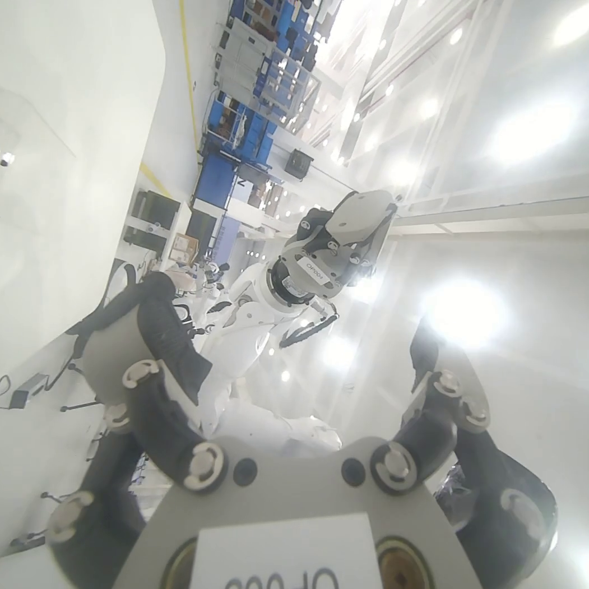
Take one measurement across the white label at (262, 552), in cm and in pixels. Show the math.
Real span ≈ 3.4 cm
Opposite edges: (196, 552), (375, 552)
Apparent span = 375 - 196 = 179 px
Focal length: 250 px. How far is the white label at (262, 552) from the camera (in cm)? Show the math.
Distance from the camera = focal length · real span / apparent span = 250 · 3.4 / 179 = 4.7 cm
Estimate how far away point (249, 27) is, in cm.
416.1
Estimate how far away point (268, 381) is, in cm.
668.8
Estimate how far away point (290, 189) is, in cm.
619.8
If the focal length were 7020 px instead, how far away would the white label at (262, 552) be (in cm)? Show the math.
Distance from the camera = focal length · real span / apparent span = 7020 · 3.4 / 179 = 133.3 cm
